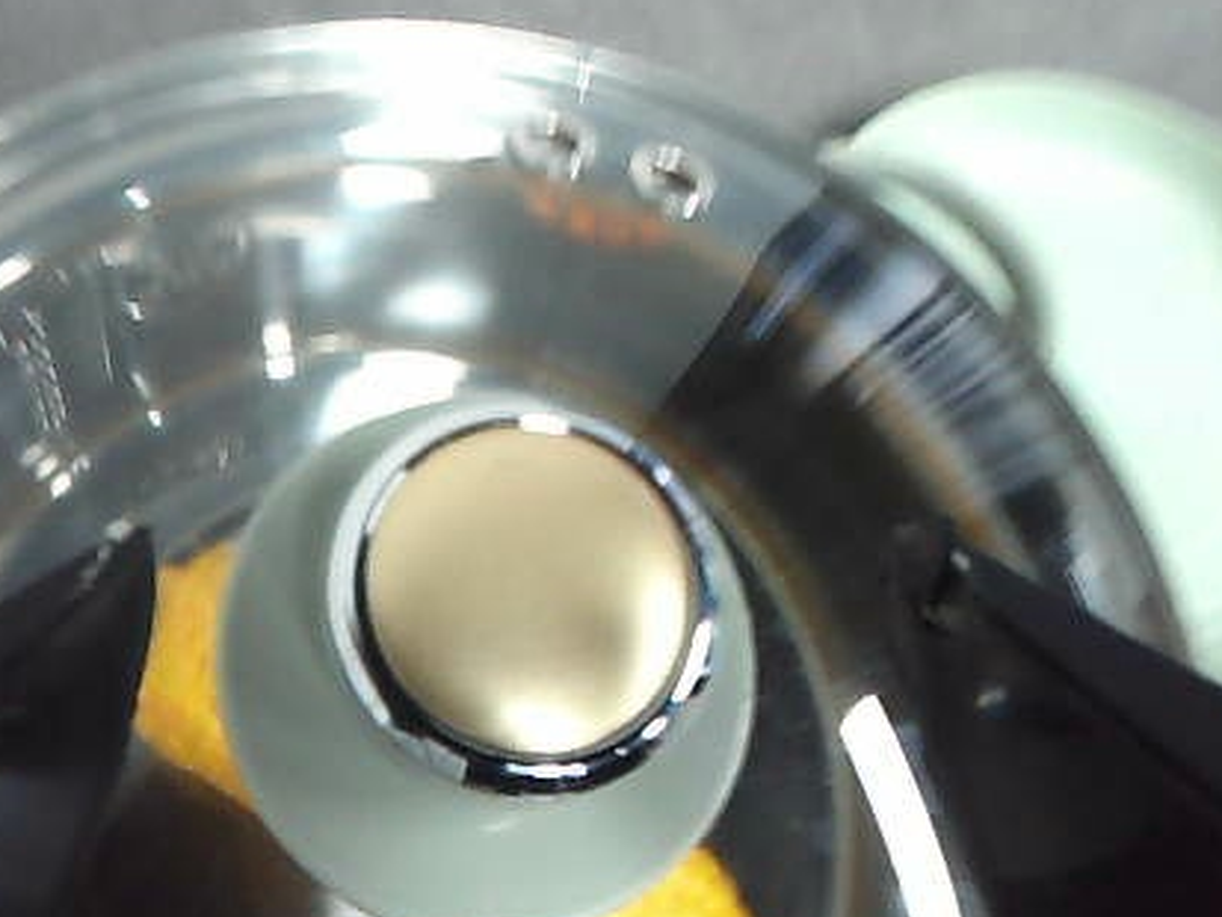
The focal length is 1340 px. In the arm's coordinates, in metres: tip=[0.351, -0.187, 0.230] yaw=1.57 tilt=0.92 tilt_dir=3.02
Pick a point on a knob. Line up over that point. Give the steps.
Knob: at (531, 604)
Where the gripper would land: (488, 642)
Offset right in the image ≈ 0.005 m
Offset up in the image ≈ 0.005 m
Image right, in the arm's axes = (cos(yaw), sin(yaw)) = (cos(1.57), sin(1.57)) = (0.001, 1.000)
Image up, in the arm's axes = (-sin(yaw), cos(yaw)) = (-1.000, 0.001)
Move = offset right × image right + offset up × image up = 0.005 × (0.001, 1.000) + 0.005 × (-1.000, 0.001) = (-0.005, 0.005) m
New position = tip + move = (0.351, -0.187) + (-0.005, 0.005) = (0.346, -0.182) m
Distance to move = √((-0.005)² + 0.005²) = 0.007 m
Lined up to begin with (within 0.02 m)? 0.007 < 0.02, so yes
